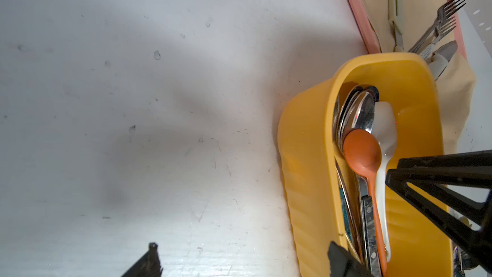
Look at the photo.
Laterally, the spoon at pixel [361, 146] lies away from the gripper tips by 11.5 cm right.
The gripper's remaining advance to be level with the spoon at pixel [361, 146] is 10.6 cm.
